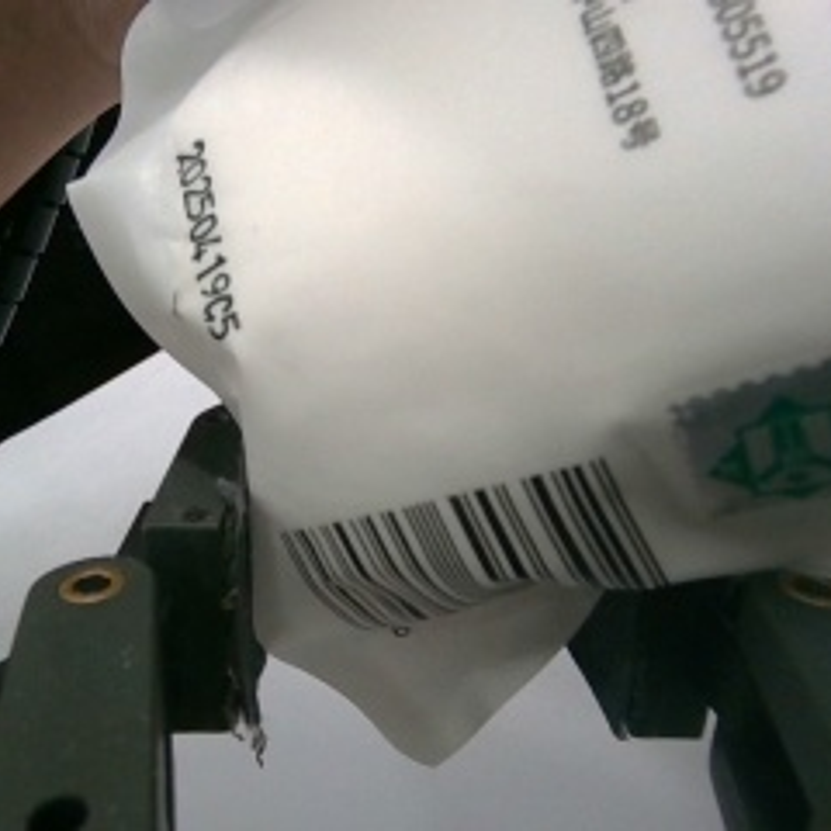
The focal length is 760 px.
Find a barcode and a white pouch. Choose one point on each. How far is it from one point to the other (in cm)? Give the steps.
Barcode: at (399, 566), depth ≈ 7.4 cm
White pouch: at (600, 268), depth ≈ 5.9 cm
Difference in the image plane ≈ 3.0 cm
Depth difference = 7.4 - 5.9 = 1.5 cm
Straight-line distance = √(difference in the image plane² + depth difference²) = √(3.0² + 1.5²) = 3.4 cm
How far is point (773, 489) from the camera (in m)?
0.074
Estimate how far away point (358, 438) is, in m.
0.070
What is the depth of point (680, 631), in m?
0.077
